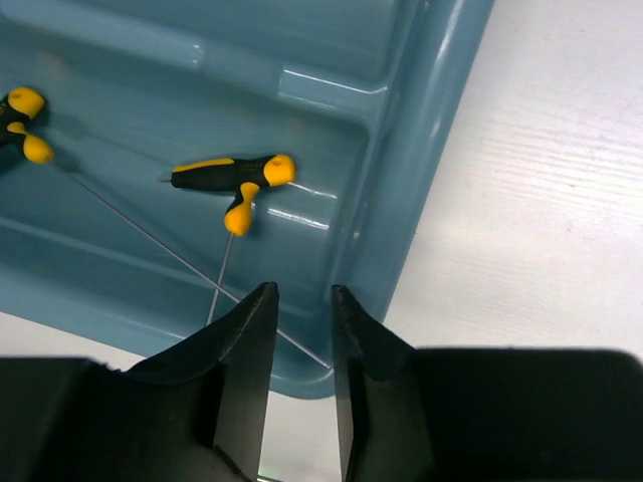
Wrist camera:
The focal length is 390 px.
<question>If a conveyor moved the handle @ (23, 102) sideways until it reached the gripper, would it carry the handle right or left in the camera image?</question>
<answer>right</answer>
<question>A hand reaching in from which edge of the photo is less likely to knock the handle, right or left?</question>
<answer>right</answer>
